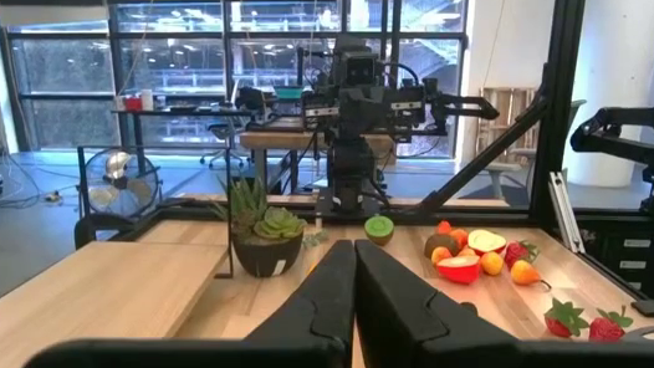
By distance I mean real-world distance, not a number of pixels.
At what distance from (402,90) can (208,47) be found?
414.1 cm

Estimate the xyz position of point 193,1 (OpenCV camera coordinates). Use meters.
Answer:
(-1.408, -1.915, 4.206)

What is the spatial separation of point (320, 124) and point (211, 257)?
0.787 feet

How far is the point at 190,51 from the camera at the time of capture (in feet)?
14.09

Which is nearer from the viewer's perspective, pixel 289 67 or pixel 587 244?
pixel 587 244

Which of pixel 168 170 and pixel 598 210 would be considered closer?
pixel 598 210

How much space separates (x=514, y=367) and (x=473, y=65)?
15.516 feet

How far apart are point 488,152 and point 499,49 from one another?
13.318 feet

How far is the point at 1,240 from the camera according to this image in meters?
2.72

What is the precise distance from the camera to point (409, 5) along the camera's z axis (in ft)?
14.35

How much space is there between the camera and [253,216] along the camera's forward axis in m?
0.55

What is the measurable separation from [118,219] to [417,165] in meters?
3.78

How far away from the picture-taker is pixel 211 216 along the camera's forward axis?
77.7 centimetres

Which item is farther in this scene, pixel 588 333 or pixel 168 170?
pixel 168 170

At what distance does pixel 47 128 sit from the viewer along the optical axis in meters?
4.44

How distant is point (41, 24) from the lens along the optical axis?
13.986 feet

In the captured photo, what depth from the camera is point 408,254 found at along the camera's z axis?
2.087 ft

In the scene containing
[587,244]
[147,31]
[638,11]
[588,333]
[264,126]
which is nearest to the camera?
[588,333]

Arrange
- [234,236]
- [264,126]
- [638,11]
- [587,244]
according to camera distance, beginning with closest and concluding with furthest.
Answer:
1. [234,236]
2. [587,244]
3. [264,126]
4. [638,11]

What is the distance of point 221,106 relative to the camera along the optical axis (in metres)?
3.90

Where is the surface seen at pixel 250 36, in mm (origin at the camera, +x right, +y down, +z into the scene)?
(-809, -1554, 4239)

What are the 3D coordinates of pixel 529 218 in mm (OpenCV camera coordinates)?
(377, 64, 753)

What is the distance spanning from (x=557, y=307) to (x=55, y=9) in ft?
17.51
